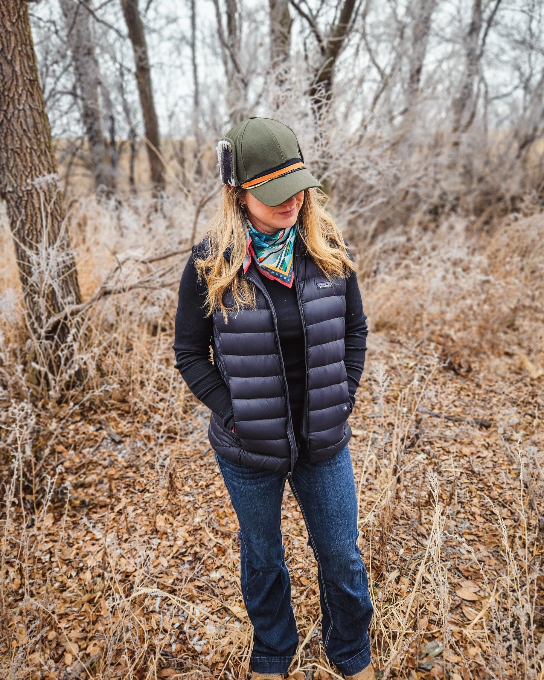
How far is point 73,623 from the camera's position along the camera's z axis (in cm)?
220

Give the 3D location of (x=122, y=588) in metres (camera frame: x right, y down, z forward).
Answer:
(-0.79, 1.32, 2.33)

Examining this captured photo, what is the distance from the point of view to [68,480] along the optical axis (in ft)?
9.96

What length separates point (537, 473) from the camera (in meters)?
2.67

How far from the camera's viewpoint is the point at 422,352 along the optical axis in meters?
4.81

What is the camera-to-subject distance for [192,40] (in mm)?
12766

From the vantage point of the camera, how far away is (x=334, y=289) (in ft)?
5.41

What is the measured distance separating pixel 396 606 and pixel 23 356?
333 cm

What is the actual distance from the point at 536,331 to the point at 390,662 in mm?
4490

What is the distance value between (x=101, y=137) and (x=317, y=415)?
992cm

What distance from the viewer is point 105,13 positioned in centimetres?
927

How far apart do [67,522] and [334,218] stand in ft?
15.7

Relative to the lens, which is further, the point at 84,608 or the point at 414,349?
the point at 414,349

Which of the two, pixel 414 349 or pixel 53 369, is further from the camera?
pixel 414 349

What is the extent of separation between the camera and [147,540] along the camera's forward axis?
104 inches

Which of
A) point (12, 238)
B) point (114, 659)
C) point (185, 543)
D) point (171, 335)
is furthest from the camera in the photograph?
point (171, 335)

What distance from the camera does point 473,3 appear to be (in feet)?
34.7

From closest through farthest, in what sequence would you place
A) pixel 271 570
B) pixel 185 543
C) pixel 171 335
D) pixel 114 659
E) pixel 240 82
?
pixel 271 570 → pixel 114 659 → pixel 185 543 → pixel 171 335 → pixel 240 82

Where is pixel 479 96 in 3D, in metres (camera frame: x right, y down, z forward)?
(4.67, -5.50, 9.93)

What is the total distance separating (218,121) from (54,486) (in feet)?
18.3

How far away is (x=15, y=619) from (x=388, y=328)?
4.57 metres

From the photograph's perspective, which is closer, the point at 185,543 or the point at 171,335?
the point at 185,543

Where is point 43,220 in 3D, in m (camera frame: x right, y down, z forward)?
(-1.77, -0.92, 3.41)
